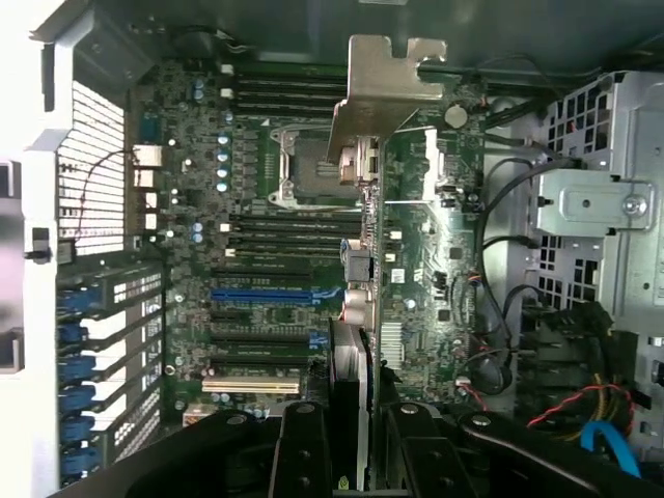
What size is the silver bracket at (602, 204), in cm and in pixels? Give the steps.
Actual span ≈ 8.2 cm
Endpoints: (541, 201), (652, 207)
Span in pixels = √((652 − 541)² + (207 − 201)²) = 111 px
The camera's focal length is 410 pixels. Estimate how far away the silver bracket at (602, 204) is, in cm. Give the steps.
Depth = focal length × actual span / span in pixels = 410 × 8.2 / 111 = 30.3 cm
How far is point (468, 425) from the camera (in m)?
0.10
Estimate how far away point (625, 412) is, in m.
0.30
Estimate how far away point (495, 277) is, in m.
0.39
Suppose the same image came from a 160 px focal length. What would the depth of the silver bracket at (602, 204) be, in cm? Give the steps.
Depth = focal length × actual span / span in pixels = 160 × 8.2 / 111 = 11.8 cm
